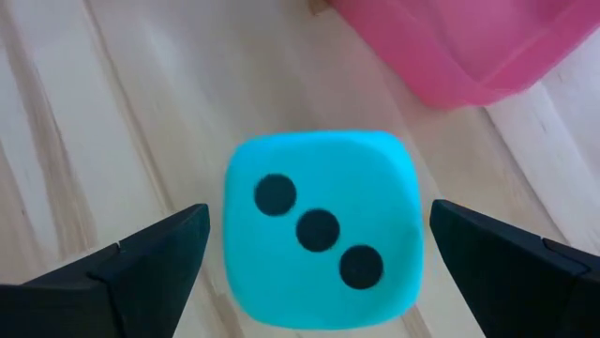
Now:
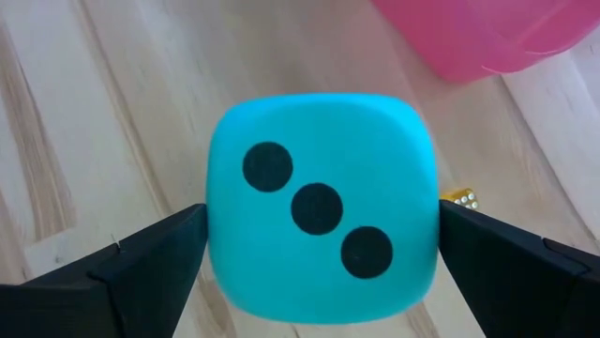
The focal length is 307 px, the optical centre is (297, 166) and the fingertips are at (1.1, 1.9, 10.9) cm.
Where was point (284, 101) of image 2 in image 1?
[290, 140]
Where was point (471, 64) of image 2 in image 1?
[450, 96]
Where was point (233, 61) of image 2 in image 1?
[238, 93]
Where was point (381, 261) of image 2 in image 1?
[373, 274]
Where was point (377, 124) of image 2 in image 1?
[367, 155]
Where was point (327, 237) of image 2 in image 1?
[326, 254]
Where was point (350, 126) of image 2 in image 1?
[345, 158]
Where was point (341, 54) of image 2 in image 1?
[337, 86]
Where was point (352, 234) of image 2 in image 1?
[348, 251]
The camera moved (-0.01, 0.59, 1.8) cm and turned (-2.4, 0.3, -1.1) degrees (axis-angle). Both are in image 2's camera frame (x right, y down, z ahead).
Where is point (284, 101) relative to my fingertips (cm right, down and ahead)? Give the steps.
In image 1: (290, 140)
Lens distortion: small
With the camera's turn undone = (290, 140) rotated by (2.4, -0.3, 1.1) degrees = (289, 127)
Disparity in y = 127 - 101 = 26 px
Pixels from centre = 127 - 166 = -39 px
Depth = (focal length · move down - pixels from centre · move ahead) / disparity = (307 · 0.59 - (-39) · 1.8) / 26 = (181.13 - (-70.2)) / 26 = 251.33 / 26 = 9.7 cm
Right of the camera = (x - centre x) · depth / focal length = (284 - 297) · 9.7 / 307 = -0.4 cm
Down from the camera = (y - centre y) · depth / focal length = (101 - 166) · 9.7 / 307 = -2.1 cm
Offset = (right, down, depth) - fingertips = (-0.4, -2.1, 9.7) - (1.1, 1.9, 10.9) = (-1.5, -4.0, -1.2) cm
If I closed now, would that point be between the fingertips? no
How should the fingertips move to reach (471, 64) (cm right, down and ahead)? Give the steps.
In image 1: (450, 96)
Lens distortion: small
With the camera's turn undone = (450, 96) rotated by (2.4, -0.3, 1.1) degrees = (451, 86)
Disparity in y = 86 - 64 = 22 px
Pixels from centre = 86 - 166 = -80 px
Depth = (focal length · move down - pixels from centre · move ahead) / disparity = (307 · 0.59 - (-80) · 1.8) / 22 = (181.13 - (-144)) / 22 = 325.13 / 22 = 14.8 cm
Right of the camera = (x - centre x) · depth / focal length = (471 - 297) · 14.8 / 307 = 8.4 cm
Down from the camera = (y - centre y) · depth / focal length = (64 - 166) · 14.8 / 307 = -4.9 cm
Offset = (right, down, depth) - fingertips = (8.4, -4.9, 14.8) - (1.1, 1.9, 10.9) = (7.3, -6.8, 3.9) cm
If I closed now, would that point be between the fingertips? no
